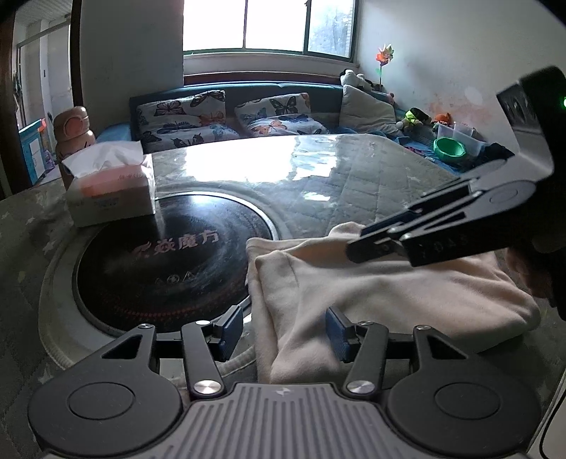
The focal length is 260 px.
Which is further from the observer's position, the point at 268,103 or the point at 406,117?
the point at 406,117

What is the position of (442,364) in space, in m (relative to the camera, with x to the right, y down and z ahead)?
(0.048, 0.035, 0.063)

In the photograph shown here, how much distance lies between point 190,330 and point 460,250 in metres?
0.132

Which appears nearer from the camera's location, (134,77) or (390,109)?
(134,77)

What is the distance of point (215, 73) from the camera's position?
173.6 cm

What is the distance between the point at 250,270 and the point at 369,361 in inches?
6.79

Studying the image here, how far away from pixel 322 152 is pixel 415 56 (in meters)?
2.427

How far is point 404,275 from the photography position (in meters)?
0.213

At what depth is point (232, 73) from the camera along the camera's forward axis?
1.805 metres

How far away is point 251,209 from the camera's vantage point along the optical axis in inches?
12.99

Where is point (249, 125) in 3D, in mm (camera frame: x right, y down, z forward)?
(-234, -833, 1636)

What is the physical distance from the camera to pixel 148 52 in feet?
4.137

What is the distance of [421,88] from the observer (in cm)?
193.0

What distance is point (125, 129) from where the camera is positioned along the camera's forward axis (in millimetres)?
1229

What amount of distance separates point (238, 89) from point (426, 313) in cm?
192.4

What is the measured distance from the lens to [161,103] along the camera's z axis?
4.516 feet

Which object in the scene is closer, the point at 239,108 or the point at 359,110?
the point at 239,108

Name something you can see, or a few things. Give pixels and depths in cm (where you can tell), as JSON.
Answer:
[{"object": "cream garment", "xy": [371, 296], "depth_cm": 17.9}, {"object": "pink bottle", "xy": [72, 130]}, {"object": "tissue box", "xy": [113, 191], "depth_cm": 26.3}, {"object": "black cooktop disc", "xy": [169, 261], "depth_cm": 24.8}, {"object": "quilted table cover", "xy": [354, 169], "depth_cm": 45.3}]
